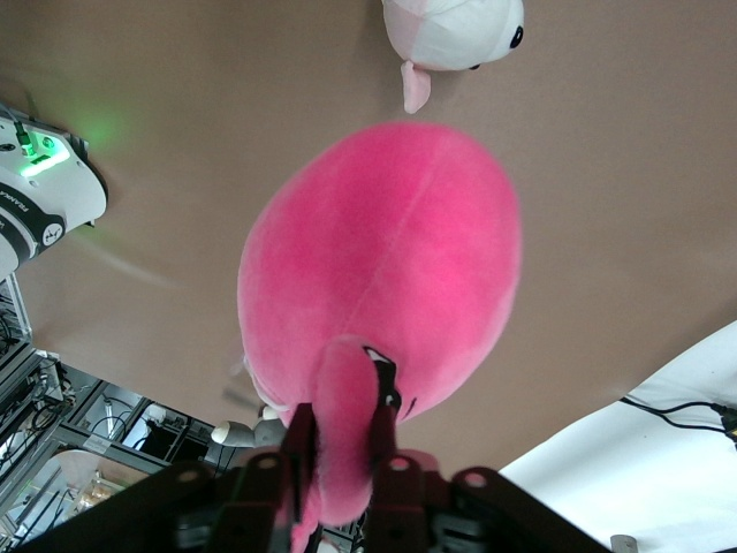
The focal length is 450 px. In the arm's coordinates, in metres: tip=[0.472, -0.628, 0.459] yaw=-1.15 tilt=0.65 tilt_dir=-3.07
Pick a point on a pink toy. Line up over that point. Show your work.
Pink toy: pixel (382, 254)
Going straight down, the gripper lands at: (462, 83)
Gap right in the image ≈ 0.000 m
Gap up in the image ≈ 0.044 m (as if seen from straight overhead; perspective puts the point's pixel below the landing spot)
Image right, in the arm's axes = (cos(yaw), sin(yaw)) = (cos(-1.15), sin(-1.15)) = (0.408, -0.913)
Image up, in the arm's axes = (-sin(yaw), cos(yaw)) = (0.913, 0.408)
Move = gap right · image right + gap up · image up = 0.000 · (0.408, -0.913) + 0.044 · (0.913, 0.408) = (0.040, 0.018) m
New position = tip + move = (0.472, -0.628) + (0.040, 0.018) = (0.512, -0.610) m
Distance to move = √(0.040² + 0.018²) = 0.044 m
Lined up already (within 0.02 m)? 0.044 ≥ 0.02, so no
